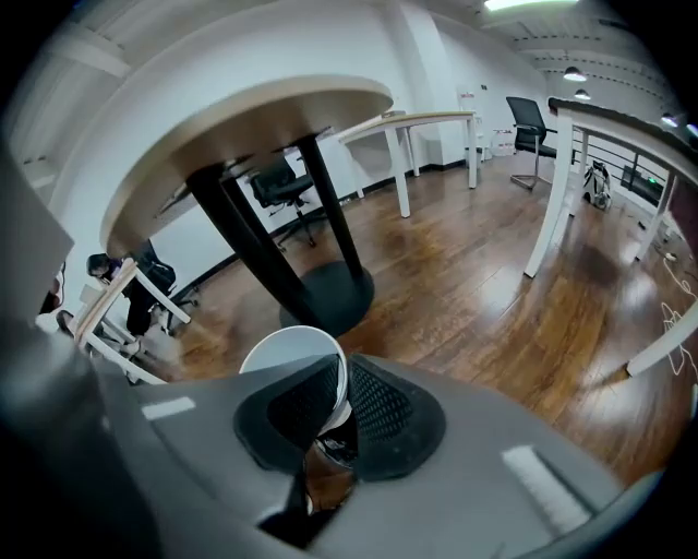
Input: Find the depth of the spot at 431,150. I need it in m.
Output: around 1.652 m
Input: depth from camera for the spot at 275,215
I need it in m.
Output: around 1.640 m
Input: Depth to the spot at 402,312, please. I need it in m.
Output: around 0.639 m
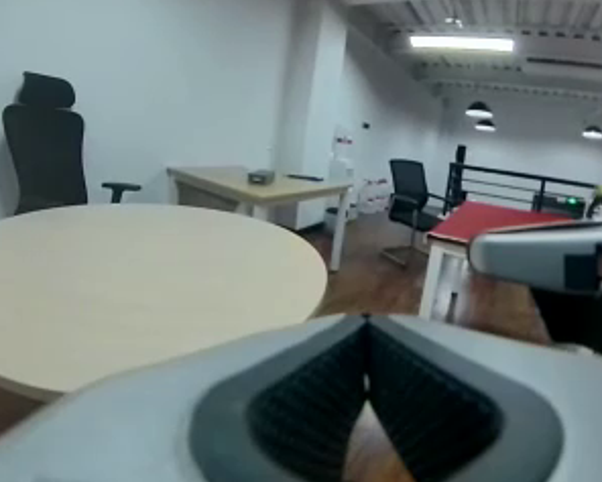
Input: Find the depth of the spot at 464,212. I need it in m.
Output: around 1.488 m
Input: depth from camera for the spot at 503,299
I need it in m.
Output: around 1.918 m
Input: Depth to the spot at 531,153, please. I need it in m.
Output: around 3.979 m
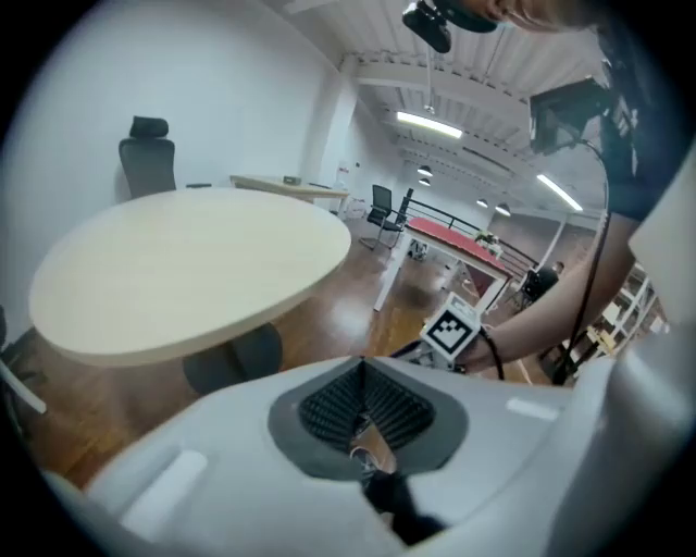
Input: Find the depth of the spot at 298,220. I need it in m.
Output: around 0.459 m
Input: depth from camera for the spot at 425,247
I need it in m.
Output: around 2.309 m
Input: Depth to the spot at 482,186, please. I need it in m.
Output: around 3.740 m
